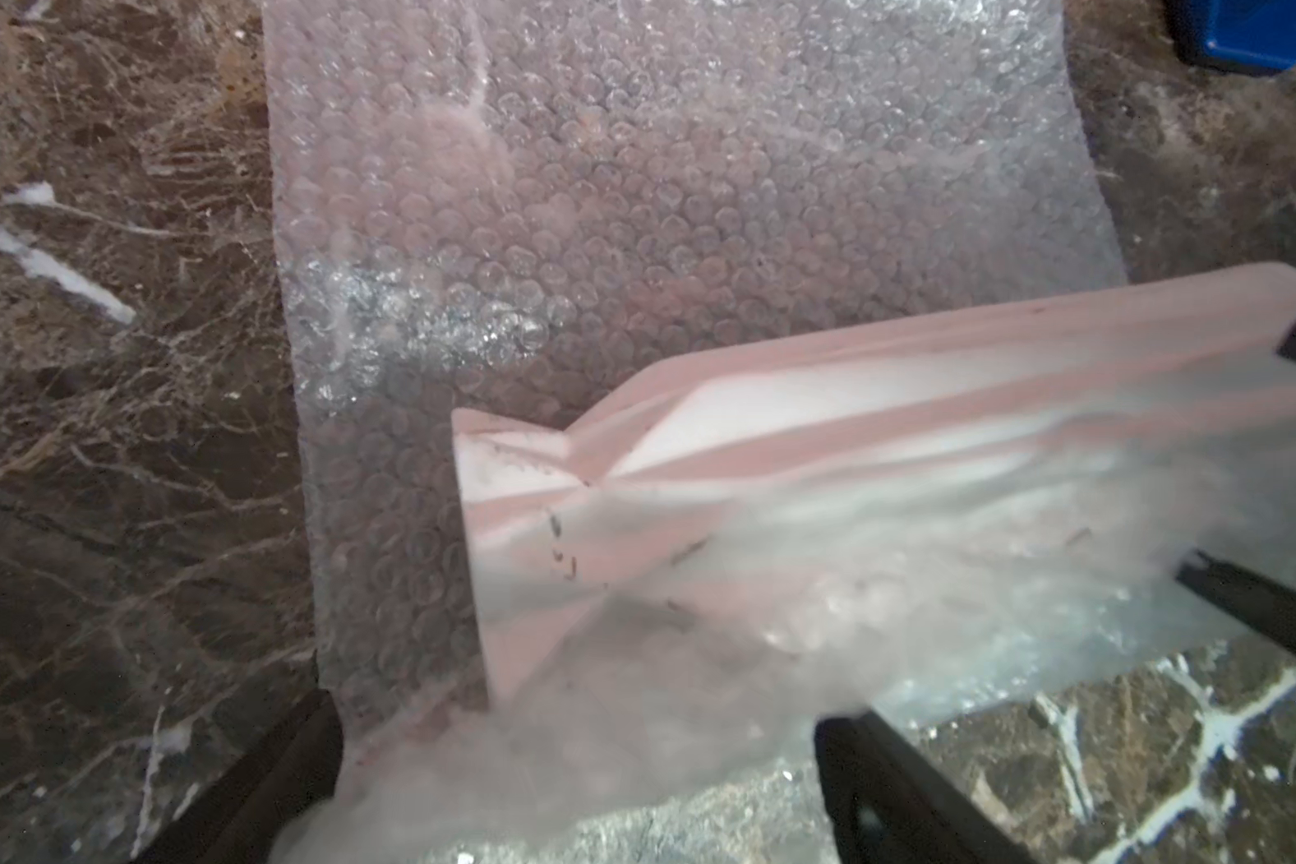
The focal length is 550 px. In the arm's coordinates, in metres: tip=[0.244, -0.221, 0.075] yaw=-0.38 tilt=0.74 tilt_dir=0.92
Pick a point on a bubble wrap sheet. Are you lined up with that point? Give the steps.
Bubble wrap sheet: at (624, 145)
Going straight down, the gripper lands at: (522, 652)
Error right in the picture ≈ 0.031 m
Error up in the picture ≈ 0.151 m
Picture right, in the arm's axes = (cos(yaw), sin(yaw)) = (cos(-0.38), sin(-0.38)) = (0.929, -0.371)
Picture up, in the arm's axes = (-sin(yaw), cos(yaw)) = (0.371, 0.929)
Move = error right * picture right + error up * picture up = 0.031 * (0.929, -0.371) + 0.151 * (0.371, 0.929) = (0.085, 0.129) m
New position = tip + move = (0.244, -0.221) + (0.085, 0.129) = (0.329, -0.092) m
Length of the move = sqrt(0.085^2 + 0.129^2) = 0.154 m
Lined up (within 0.02 m)? 0.154 >= 0.02, so no
